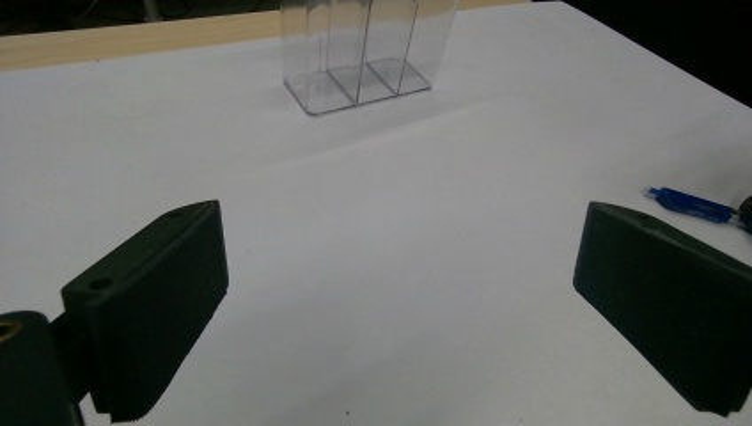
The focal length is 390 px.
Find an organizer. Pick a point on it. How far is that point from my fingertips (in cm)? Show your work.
Where the fingertips would meet: at (410, 219), depth ≈ 11.2 cm
Organizer: at (360, 45), depth ≈ 28.3 cm
Forward = object depth - fingertip depth = 28.3 - 11.2 = 17.1 cm
Right of the fingertips ≈ -2.1 cm
Down from the fingertips ≈ -12.6 cm
Total distance = sqrt(forward^2 + right^2 + down^2) = sqrt(17.1^2 + (-2.1)^2 + (-12.6)^2) = 21.3 cm
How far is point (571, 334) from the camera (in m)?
0.22
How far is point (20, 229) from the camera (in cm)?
21.1
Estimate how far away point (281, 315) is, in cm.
20.3
